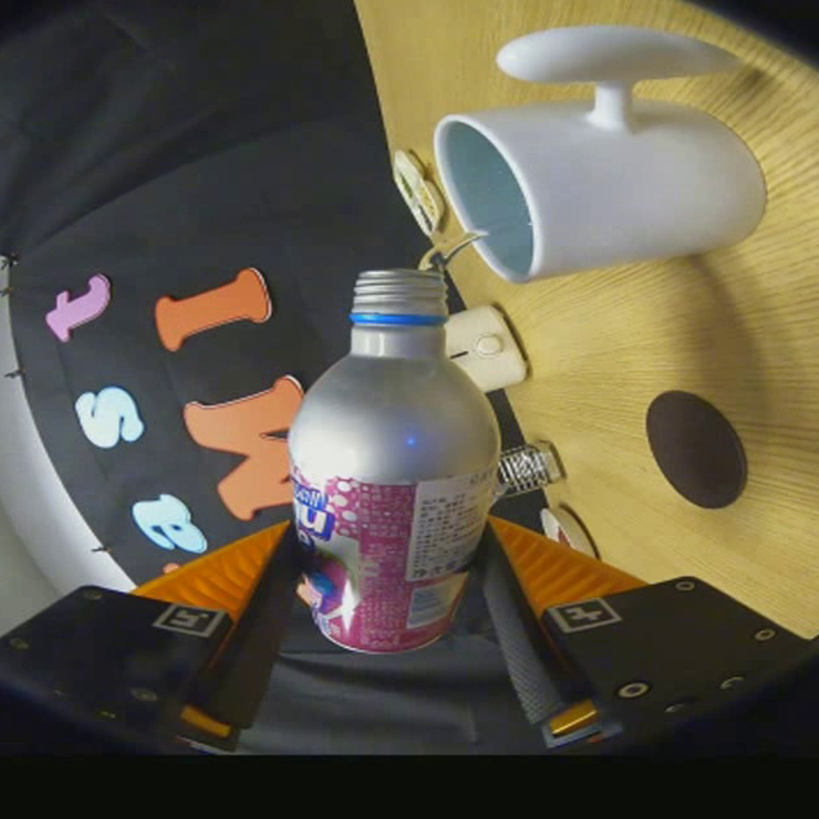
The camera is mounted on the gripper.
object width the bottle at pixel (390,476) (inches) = 2.3
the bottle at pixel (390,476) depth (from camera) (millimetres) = 101
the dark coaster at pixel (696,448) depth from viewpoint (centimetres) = 19.0
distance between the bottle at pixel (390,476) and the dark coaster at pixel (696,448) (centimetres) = 20.4
